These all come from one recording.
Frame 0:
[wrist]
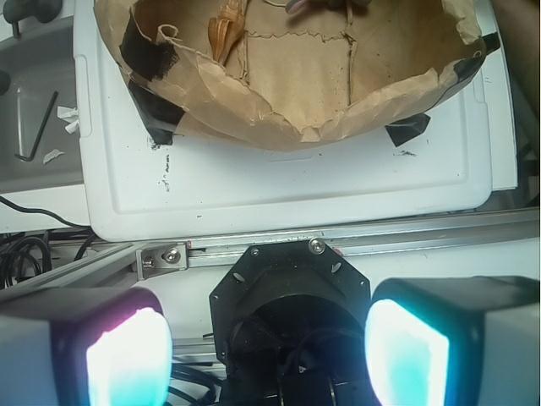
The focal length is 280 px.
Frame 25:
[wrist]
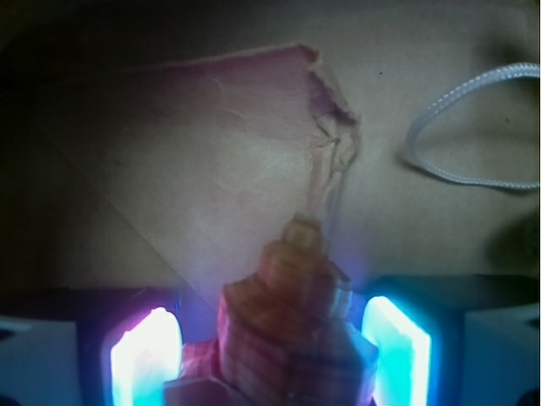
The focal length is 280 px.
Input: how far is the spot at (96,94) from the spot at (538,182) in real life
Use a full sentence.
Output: From the spot at (538,182) to the spot at (96,94) it is 18.4 cm.
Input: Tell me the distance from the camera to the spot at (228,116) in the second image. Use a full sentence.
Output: The spot at (228,116) in the second image lies at roughly 11.4 cm from the camera.
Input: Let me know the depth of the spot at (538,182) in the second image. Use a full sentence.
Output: The depth at the spot at (538,182) in the second image is 9.4 cm.
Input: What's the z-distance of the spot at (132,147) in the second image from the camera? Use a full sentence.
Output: In camera coordinates, the spot at (132,147) in the second image has a depth of 11.6 cm.
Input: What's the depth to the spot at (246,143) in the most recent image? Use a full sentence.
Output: From the look of it, the spot at (246,143) in the most recent image is 11.3 cm from the camera.
